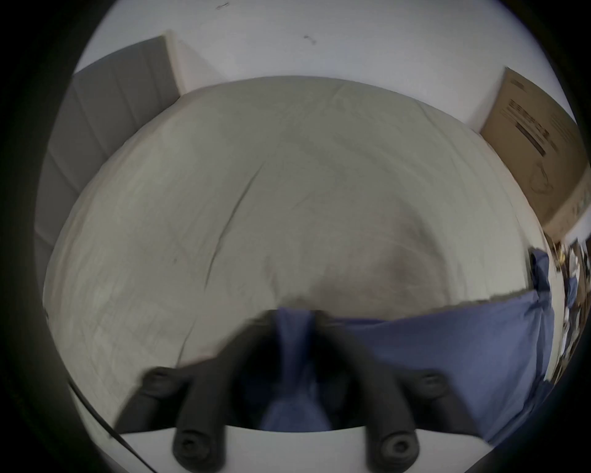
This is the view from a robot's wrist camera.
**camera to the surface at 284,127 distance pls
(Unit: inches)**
Approximately 9.1 inches.

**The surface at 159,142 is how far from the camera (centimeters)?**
Its depth is about 24.8 centimeters.

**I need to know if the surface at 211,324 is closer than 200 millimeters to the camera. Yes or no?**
yes

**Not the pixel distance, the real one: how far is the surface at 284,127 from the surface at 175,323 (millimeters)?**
It comes to 278 millimeters.

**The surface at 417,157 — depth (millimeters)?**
Its depth is about 205 millimeters.

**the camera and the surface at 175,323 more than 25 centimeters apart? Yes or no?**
no

